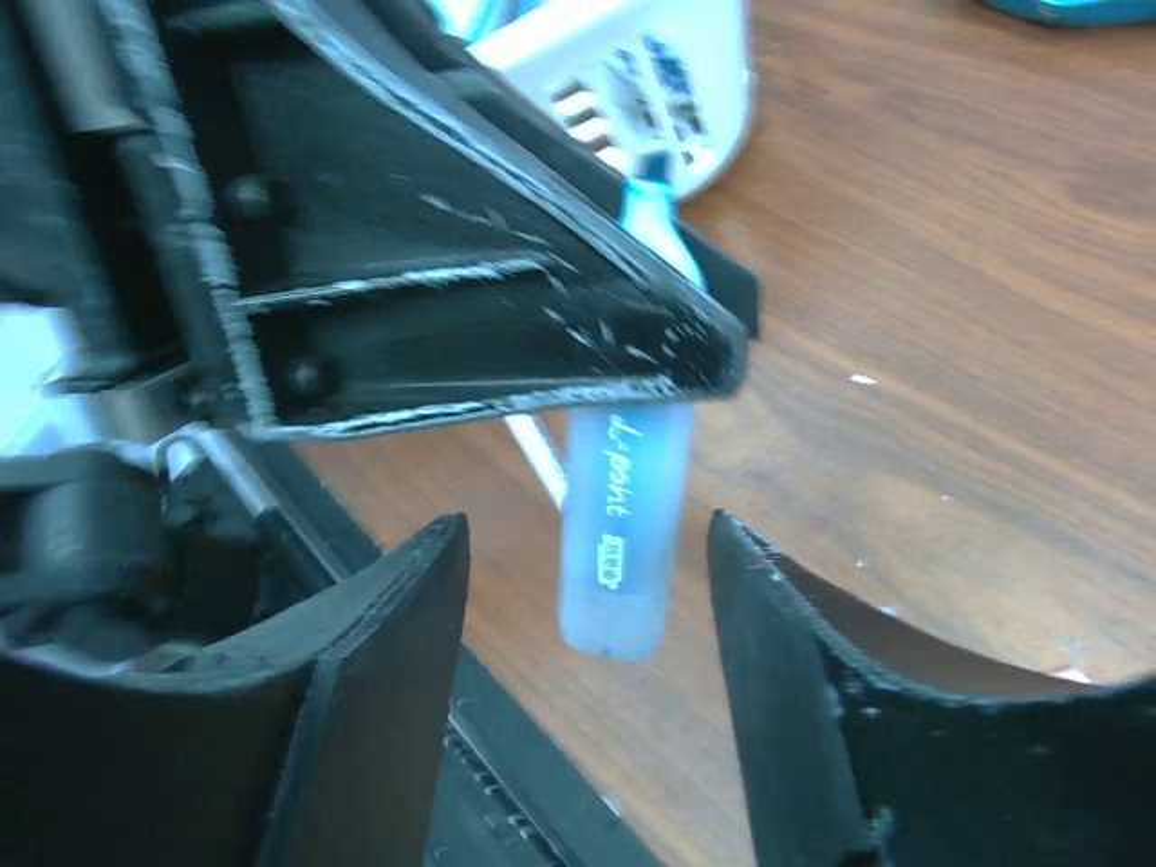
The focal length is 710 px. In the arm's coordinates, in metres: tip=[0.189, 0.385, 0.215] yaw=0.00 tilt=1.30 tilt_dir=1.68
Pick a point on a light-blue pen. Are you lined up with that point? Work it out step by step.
Light-blue pen: at (627, 452)
Spot straight below the gripper: (585, 530)
Error right in the image ≈ 0.017 m
Error up in the image ≈ 0.007 m
Image right, in the arm's axes = (cos(yaw), sin(yaw)) = (cos(0.00), sin(0.00)) = (1.000, 0.000)
Image up, in the arm's axes = (-sin(yaw), cos(yaw)) = (0.000, 1.000)
Move = error right · image right + error up · image up = 0.017 · (1.000, 0.000) + 0.007 · (0.000, 1.000) = (0.017, 0.007) m
Goal = tip + move = (0.189, 0.385) + (0.017, 0.007) = (0.206, 0.392) m
Distance to move = √(0.017² + 0.007²) = 0.018 m
Lined up (within 0.02 m)? 0.018 < 0.02, so yes
